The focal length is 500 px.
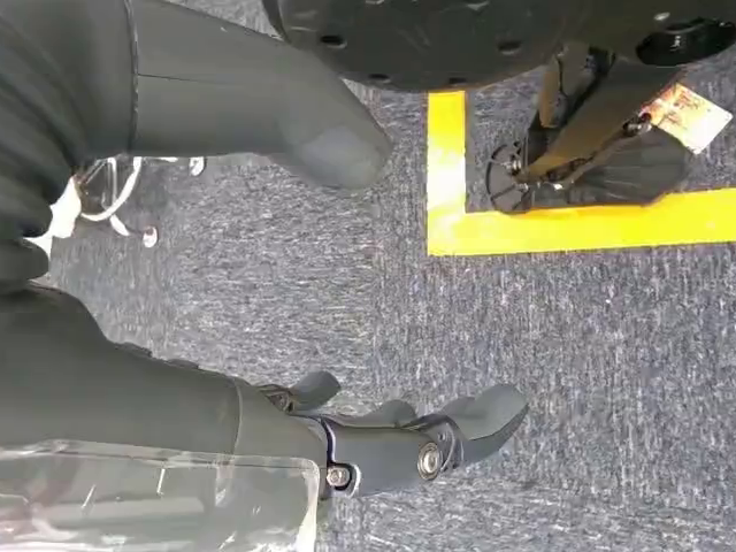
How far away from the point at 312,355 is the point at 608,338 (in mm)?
478

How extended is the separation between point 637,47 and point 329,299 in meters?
0.643

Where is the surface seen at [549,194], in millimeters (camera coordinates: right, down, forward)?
(235, -105, 635)

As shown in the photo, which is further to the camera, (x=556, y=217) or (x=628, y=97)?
(x=556, y=217)

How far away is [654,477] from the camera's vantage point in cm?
56.8

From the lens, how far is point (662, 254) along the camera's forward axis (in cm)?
57.4

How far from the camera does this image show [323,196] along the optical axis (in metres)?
0.868

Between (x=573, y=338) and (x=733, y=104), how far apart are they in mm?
326

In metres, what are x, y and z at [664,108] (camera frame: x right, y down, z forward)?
(0.353, -0.200, 0.574)

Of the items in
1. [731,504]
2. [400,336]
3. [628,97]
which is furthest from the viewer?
[400,336]

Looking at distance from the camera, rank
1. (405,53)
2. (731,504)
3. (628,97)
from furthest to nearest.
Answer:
(731,504) > (628,97) > (405,53)

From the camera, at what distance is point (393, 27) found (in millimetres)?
174

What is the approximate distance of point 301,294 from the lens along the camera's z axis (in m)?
0.884

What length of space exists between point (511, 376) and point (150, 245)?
0.849 metres

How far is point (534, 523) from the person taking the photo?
643mm

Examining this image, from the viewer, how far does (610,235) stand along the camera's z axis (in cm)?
60.7

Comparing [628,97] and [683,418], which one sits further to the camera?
[683,418]

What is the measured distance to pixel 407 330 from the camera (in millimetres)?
760

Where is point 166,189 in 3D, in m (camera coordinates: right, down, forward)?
(-0.439, -0.189, 1.104)

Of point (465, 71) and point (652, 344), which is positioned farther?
point (652, 344)

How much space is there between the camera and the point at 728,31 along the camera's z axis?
0.811 ft

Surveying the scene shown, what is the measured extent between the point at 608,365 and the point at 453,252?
0.257m

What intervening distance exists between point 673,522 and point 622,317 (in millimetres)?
243
